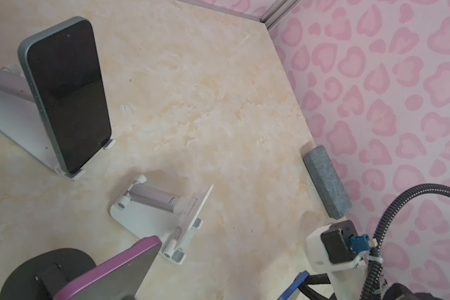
I'd like to know the width of the phone @ (59,53). Report lengths in cm.
6.8 cm
